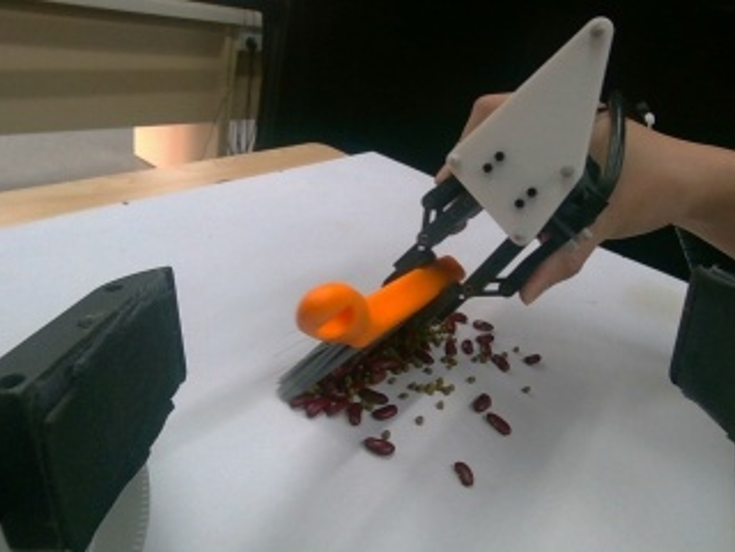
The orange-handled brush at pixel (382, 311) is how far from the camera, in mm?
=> 265 millimetres or so.
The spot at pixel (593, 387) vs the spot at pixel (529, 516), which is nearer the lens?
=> I'd say the spot at pixel (529, 516).
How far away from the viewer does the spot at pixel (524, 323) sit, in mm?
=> Approximately 414 millimetres.
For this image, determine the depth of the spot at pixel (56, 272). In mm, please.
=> Its depth is about 339 millimetres.
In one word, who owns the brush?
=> Unknown
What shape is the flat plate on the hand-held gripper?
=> The plate is roughly triangular.
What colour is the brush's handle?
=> Bright orange
